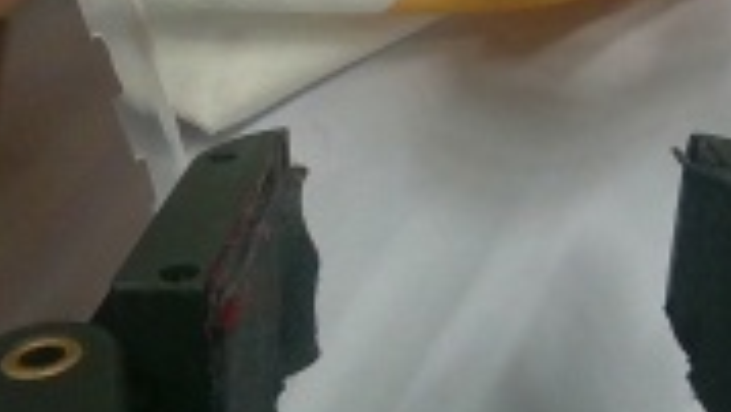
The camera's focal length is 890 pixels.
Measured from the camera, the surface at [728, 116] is 167 mm away.
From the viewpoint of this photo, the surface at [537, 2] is 172 mm away.
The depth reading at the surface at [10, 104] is 103 mm.
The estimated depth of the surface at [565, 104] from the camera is 171 mm.
